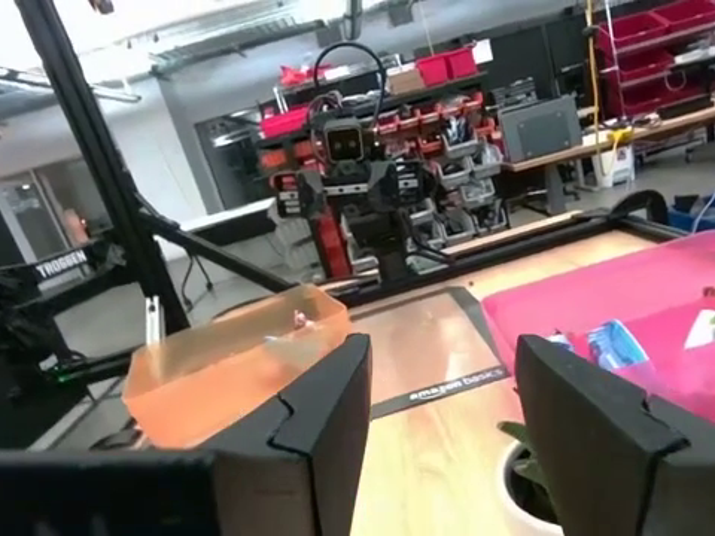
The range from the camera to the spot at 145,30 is 456 cm.
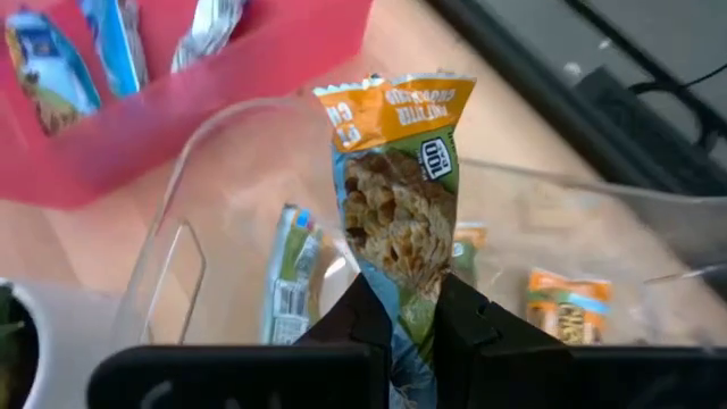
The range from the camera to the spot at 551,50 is 123 cm.
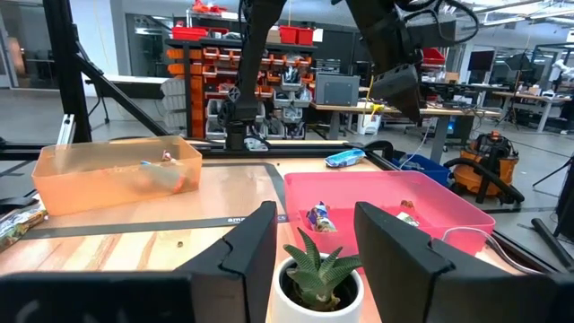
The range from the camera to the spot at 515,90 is 477 cm.
